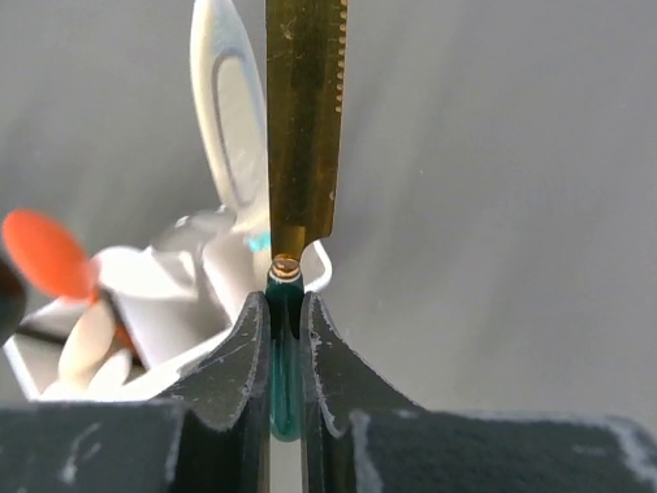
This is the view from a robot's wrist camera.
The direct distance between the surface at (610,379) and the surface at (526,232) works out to 9.9 cm.
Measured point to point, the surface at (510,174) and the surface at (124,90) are 25.9 cm apart.
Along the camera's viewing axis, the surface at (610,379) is 31.0 cm out.
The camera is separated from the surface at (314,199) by 12.0 cm.
